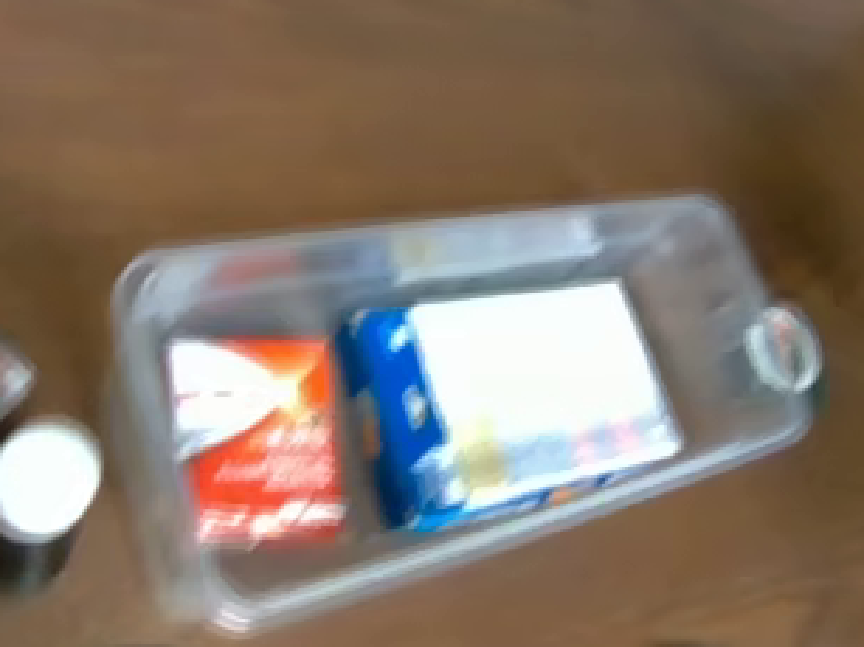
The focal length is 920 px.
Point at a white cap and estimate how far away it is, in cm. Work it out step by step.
Pixel: (46, 462)
Endpoints: (3, 443), (79, 519)
Size in pixels = √((79 - 3)² + (519 - 443)²) = 107 px
Physical size ≈ 3.0 cm
Distance from the camera = focal length × physical size / size in pixels = 920 × 3.0 / 107 = 25.8 cm
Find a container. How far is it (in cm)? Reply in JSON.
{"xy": [277, 288], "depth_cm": 37.9}
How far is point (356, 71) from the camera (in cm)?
52.4
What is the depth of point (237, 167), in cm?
46.5
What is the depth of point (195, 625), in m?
0.376
